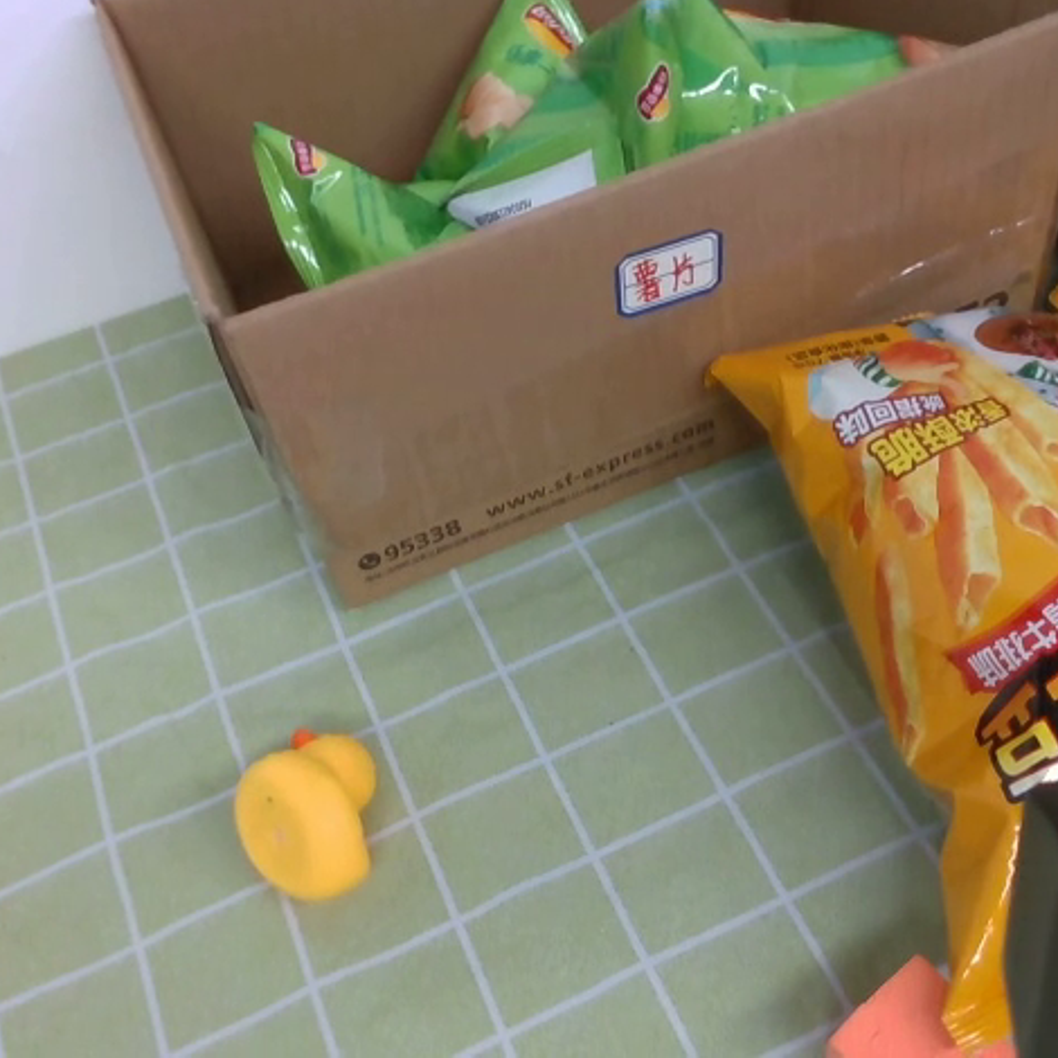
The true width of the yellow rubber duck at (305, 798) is 4 cm.
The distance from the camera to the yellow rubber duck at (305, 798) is 42 cm.
